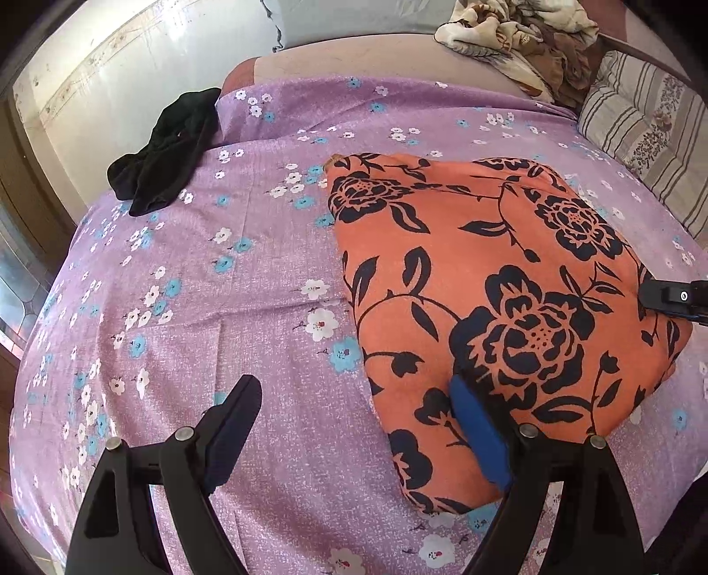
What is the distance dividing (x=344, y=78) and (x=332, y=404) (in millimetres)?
513

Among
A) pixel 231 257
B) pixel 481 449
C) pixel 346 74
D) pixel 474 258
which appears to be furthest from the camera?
pixel 346 74

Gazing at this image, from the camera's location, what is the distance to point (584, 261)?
0.406ft

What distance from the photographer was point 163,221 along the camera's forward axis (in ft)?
1.064

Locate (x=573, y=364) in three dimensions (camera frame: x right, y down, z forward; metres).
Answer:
(0.098, 0.027, 0.089)

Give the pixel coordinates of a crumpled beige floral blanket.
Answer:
(522, 40)

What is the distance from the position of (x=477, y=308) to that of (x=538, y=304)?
0.111ft

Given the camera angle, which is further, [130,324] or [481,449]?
[130,324]

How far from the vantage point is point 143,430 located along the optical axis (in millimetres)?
141

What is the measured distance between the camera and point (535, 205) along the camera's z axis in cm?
15.8

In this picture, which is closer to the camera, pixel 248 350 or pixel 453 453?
pixel 453 453

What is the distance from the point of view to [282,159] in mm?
356

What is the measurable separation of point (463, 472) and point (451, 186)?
184 mm

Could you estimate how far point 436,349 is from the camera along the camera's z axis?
11.9cm

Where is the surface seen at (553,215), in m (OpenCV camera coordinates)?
(0.146, -0.065, 0.151)

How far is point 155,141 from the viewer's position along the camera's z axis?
433mm

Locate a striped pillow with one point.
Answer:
(641, 128)

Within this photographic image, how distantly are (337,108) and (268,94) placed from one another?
0.136 meters

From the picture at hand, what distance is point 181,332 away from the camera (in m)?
0.194
